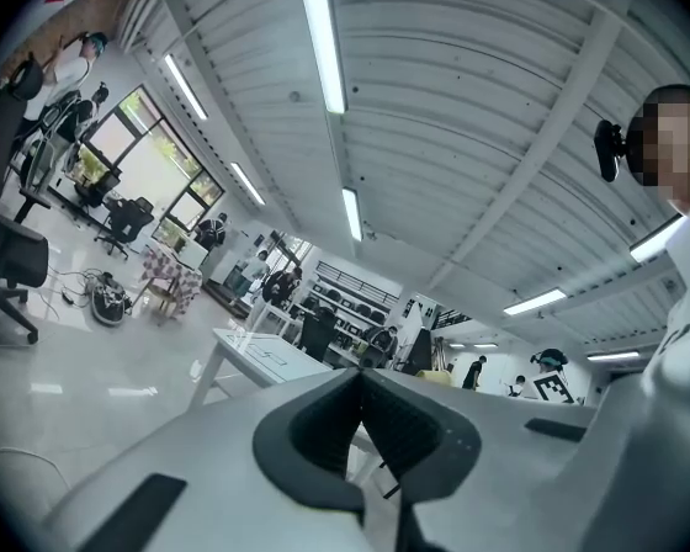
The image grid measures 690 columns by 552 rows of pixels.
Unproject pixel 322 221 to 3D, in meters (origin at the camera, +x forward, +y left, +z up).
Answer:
(4.291, 0.546, 1.295)

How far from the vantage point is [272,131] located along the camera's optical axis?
2364mm

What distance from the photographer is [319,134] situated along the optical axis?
2.098m

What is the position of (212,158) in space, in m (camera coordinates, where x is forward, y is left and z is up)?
(3.627, 3.287, 2.868)

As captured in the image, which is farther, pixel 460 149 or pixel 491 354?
pixel 491 354

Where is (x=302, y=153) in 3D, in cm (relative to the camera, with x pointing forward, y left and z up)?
(256.4, 68.0, 189.6)

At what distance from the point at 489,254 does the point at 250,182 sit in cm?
469.2

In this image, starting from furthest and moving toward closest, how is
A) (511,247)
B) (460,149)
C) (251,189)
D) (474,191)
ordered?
1. (251,189)
2. (511,247)
3. (474,191)
4. (460,149)

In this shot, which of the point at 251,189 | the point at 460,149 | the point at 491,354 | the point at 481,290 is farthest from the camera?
the point at 491,354

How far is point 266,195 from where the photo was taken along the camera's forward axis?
4099 millimetres

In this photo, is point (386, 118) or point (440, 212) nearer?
point (386, 118)

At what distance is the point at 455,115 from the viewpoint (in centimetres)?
114.2

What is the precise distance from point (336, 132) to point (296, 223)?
3.212 meters

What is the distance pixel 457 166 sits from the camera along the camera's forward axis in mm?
1574

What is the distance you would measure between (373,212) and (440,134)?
68.90 inches

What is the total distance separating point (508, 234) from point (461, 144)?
1327 millimetres

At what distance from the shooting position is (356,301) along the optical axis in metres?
3.957

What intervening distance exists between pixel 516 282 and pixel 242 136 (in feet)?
17.555

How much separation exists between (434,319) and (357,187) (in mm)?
4210

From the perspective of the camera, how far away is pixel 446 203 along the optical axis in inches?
81.99

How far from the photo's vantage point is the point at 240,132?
251.5 cm

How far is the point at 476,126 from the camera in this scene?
1118 millimetres

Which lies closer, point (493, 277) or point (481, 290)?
point (493, 277)
